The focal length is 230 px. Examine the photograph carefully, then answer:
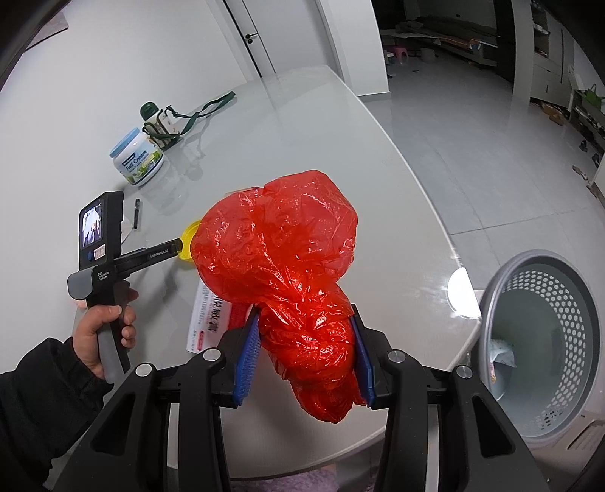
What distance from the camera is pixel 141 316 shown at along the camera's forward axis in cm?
30.7

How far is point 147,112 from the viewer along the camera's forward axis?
54.6cm

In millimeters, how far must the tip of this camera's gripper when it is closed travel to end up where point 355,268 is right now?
132

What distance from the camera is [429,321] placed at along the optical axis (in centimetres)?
19.5

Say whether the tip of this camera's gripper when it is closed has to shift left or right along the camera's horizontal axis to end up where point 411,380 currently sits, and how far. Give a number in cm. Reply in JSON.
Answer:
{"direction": "right", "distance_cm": 3.4}

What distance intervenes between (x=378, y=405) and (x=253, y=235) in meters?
0.087

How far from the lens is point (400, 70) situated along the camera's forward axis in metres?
2.273

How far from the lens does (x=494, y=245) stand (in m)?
0.882

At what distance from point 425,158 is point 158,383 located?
5.443ft

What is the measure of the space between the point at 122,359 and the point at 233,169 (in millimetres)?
383

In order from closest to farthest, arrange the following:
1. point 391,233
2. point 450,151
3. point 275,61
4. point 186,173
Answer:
point 391,233
point 186,173
point 450,151
point 275,61

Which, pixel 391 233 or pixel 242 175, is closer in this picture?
pixel 391 233

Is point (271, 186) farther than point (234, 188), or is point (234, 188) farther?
point (234, 188)

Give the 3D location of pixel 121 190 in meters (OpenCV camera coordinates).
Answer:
(-0.695, -0.260, 0.662)

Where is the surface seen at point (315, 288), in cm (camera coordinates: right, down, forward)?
(0.6, 1.4, 10.4)

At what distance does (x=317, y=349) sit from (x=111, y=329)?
9.93 inches

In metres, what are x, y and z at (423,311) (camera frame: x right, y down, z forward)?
(0.117, 0.052, 0.202)

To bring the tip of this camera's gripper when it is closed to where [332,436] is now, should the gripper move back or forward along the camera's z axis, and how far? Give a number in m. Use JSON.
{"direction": "forward", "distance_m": 0.038}

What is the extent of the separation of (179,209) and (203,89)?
1.471 metres

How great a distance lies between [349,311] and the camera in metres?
0.102

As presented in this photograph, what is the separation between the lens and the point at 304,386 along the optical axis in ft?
0.319

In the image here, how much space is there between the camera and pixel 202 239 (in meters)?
0.109

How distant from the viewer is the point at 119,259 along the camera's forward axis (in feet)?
0.646

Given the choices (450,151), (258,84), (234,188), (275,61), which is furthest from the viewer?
(275,61)

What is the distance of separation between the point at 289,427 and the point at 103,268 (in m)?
0.247

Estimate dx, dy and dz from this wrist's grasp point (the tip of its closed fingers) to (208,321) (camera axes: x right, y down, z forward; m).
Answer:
(-0.098, 0.028, 0.089)

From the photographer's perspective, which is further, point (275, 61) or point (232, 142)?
point (275, 61)
